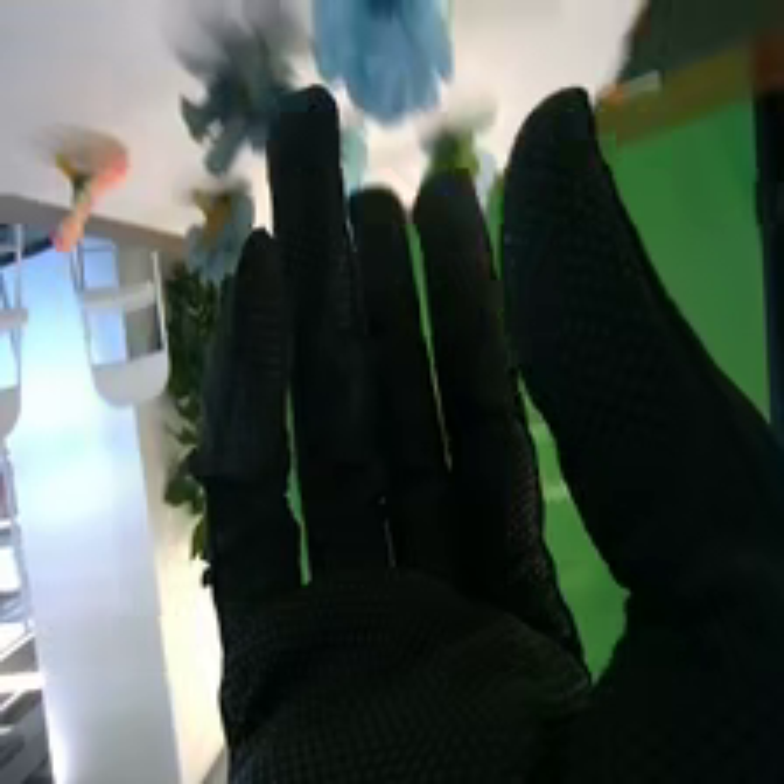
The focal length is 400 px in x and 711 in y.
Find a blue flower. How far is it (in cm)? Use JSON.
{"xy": [393, 57], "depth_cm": 12.1}
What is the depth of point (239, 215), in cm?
23.3
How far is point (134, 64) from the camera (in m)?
0.14
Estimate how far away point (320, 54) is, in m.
0.12
